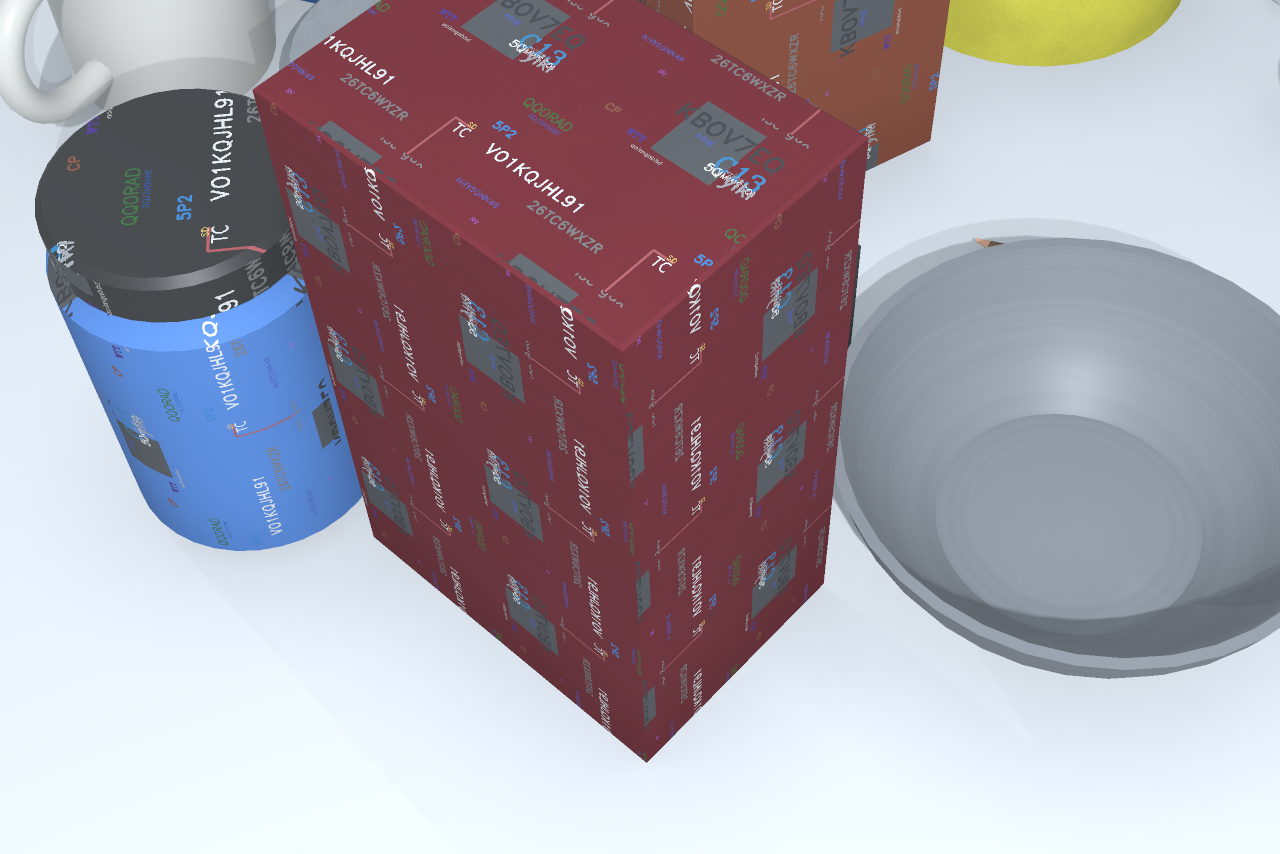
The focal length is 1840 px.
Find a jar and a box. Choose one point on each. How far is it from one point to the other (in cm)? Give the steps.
Jar: at (197, 318), depth ≈ 41.1 cm
Box: at (579, 328), depth ≈ 32.5 cm
Offset across the image ≈ 8.9 cm
Depth offset = 41.1 − 32.5 = 8.6 cm
Total distance = √(offset across the image² + depth offset²) = √(8.9² + 8.6²) = 12.4 cm
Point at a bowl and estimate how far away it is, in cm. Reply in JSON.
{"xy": [1072, 455], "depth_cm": 49.7}
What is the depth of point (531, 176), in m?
0.343
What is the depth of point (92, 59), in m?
0.571
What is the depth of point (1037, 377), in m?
0.504
